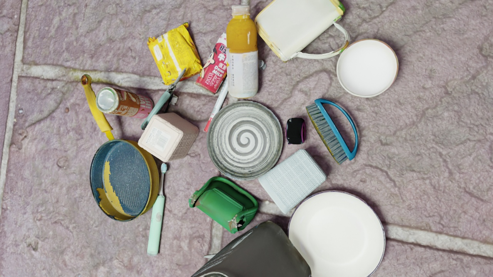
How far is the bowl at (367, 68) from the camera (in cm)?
70.5
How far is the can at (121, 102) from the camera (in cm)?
81.4
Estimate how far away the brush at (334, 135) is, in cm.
72.2
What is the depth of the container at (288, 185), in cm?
72.9
